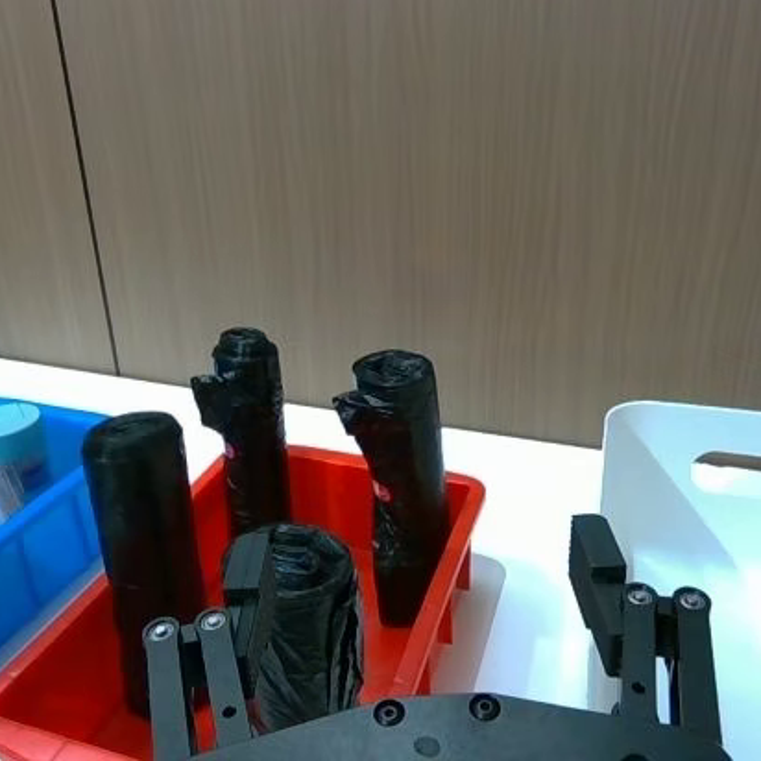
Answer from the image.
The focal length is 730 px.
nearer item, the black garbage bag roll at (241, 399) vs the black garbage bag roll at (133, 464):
The black garbage bag roll at (133, 464)
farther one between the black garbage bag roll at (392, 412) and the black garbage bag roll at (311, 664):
The black garbage bag roll at (392, 412)
